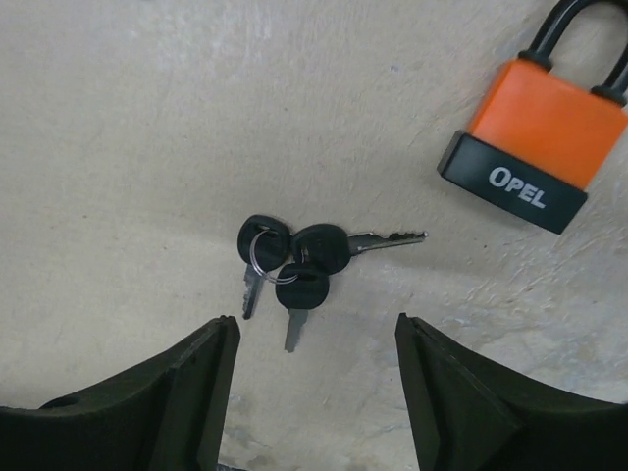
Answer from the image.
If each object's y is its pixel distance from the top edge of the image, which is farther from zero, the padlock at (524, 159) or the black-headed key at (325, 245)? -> the black-headed key
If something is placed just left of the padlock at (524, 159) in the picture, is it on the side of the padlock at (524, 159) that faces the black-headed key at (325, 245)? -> yes
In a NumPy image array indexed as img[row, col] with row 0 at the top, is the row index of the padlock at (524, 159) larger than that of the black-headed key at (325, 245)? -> no
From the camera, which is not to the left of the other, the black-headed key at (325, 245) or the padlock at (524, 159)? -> the padlock
